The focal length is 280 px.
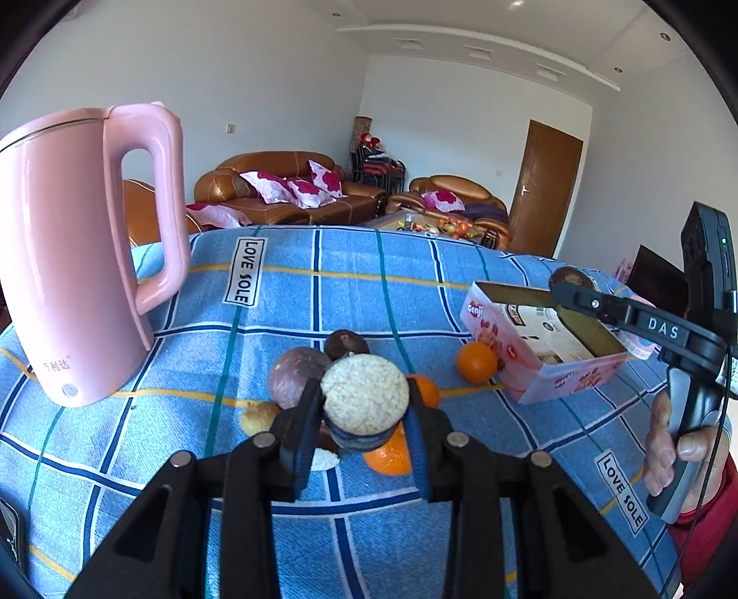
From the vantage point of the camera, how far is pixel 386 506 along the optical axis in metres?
0.137

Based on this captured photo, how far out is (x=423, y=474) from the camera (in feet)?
0.231

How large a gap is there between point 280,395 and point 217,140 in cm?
265.0

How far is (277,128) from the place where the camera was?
2460mm

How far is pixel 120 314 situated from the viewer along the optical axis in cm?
16.3

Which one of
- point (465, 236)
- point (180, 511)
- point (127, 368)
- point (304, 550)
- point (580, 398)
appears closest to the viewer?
point (180, 511)

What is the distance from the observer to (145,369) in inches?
7.34

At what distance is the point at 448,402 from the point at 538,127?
4630mm

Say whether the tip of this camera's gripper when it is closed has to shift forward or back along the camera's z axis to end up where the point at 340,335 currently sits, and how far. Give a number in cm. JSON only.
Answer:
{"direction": "forward", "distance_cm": 10.1}

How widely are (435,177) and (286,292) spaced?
3.928 m

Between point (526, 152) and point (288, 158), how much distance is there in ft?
10.949

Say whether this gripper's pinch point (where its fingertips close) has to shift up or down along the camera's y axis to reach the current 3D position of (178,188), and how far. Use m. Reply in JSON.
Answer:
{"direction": "up", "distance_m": 0.128}

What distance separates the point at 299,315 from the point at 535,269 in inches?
15.17

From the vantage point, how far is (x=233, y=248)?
0.294m

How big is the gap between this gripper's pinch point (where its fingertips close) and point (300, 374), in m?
0.048

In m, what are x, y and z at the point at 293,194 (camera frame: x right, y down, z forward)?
(-0.565, -1.006, 2.153)

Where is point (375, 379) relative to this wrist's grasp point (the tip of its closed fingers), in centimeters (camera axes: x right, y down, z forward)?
(0.6, -1.1, -2.8)

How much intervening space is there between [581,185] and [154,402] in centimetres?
483.5

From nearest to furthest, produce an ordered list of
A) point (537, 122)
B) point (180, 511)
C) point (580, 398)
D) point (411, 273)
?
1. point (180, 511)
2. point (580, 398)
3. point (411, 273)
4. point (537, 122)

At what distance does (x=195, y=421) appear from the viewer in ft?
0.512

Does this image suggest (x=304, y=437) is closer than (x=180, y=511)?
No

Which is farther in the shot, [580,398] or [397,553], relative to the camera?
[580,398]

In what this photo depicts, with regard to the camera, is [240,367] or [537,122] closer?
[240,367]

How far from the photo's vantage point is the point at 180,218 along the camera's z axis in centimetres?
17.2

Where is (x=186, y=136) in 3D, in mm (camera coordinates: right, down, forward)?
(-1405, -1442, 1599)

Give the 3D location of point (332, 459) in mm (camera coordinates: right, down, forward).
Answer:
(-16, 82, 146)

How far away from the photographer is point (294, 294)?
0.926ft
